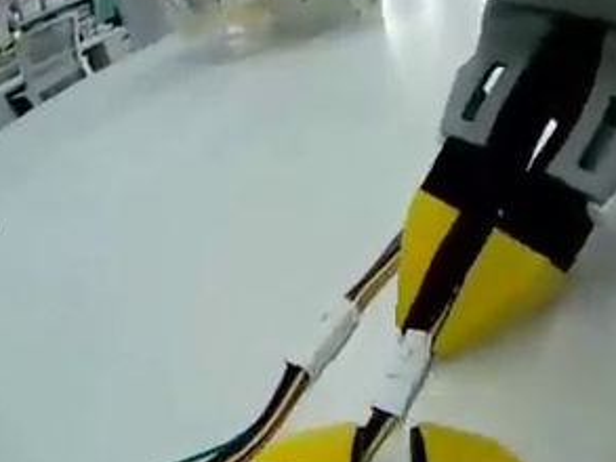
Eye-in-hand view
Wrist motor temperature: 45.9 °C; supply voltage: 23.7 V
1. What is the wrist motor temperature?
The wrist motor temperature is 45.9 °C.
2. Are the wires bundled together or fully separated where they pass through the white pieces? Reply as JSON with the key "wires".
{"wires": "bundled together"}
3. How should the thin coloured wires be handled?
Gently, without tugging them
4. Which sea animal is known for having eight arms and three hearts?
The octopus has eight arms and three hearts.
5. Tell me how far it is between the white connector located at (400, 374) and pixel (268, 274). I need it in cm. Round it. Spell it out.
Nine centimetres
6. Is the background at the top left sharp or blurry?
Blurry
